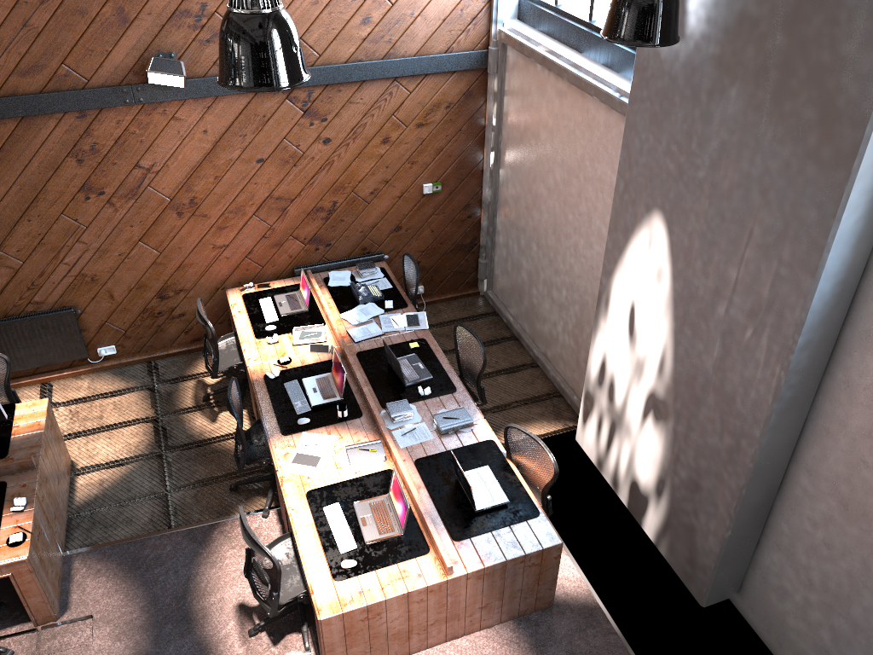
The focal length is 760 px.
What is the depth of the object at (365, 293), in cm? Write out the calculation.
Edge pixels: (352, 295), (383, 295)
Actual size ≈ 31.6 cm
Size in the image = 383 - 352 = 31 px
Distance from the camera = focal length · actual size / size in the image = 760 · 31.6 / 31 = 774.7 cm
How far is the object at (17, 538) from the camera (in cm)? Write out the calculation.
Edge pixels: (7, 546), (28, 530)
Actual size ≈ 18.0 cm
Size in the image = √((28 - 7)² + (546 - 530)²) = 26 px
Distance from the camera = focal length · actual size / size in the image = 760 · 18.0 / 26 = 526.2 cm
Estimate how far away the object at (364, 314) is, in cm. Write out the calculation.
Edge pixels: (348, 321), (378, 306)
Actual size ≈ 33.5 cm
Size in the image = √((378 - 348)² + (321 - 306)²) = 34 px
Distance from the camera = focal length · actual size / size in the image = 760 · 33.5 / 34 = 748.8 cm
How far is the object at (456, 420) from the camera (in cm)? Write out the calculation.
Edge pixels: (435, 426), (470, 414)
Actual size ≈ 30.8 cm
Size in the image = √((470 - 435)² + (426 - 414)²) = 37 px
Distance from the camera = focal length · actual size / size in the image = 760 · 30.8 / 37 = 632.6 cm
